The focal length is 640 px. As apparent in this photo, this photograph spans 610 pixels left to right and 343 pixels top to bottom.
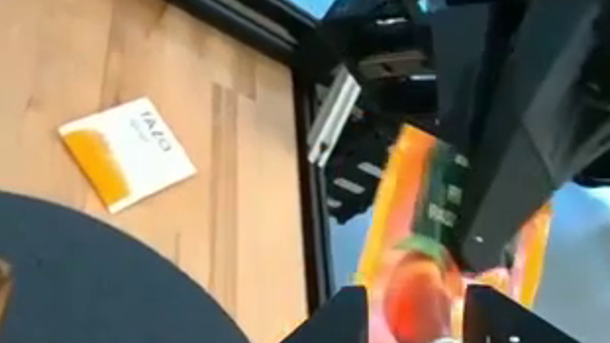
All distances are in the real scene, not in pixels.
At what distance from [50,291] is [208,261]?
0.388 feet

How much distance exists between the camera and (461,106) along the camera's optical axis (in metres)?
0.187

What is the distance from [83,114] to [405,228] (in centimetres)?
34.1

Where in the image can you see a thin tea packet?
(424, 314)

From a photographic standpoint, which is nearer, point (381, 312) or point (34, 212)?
point (381, 312)

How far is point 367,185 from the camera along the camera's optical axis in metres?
0.801

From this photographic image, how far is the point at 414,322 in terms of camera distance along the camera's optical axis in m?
0.156

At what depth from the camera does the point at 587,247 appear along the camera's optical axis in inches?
118.14

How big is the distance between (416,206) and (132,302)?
0.947 feet

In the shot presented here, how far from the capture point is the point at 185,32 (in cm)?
56.1

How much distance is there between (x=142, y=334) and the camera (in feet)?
1.324

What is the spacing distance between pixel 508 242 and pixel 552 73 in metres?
0.049

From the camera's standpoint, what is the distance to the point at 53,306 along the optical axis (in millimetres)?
375

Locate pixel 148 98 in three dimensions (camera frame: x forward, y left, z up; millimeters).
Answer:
(497, 119, 55)

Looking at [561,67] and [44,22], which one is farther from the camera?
[44,22]

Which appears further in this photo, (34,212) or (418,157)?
(34,212)

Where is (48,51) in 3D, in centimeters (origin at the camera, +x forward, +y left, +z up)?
(45.6, 17.8, 8.3)

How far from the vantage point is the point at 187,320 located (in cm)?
42.9
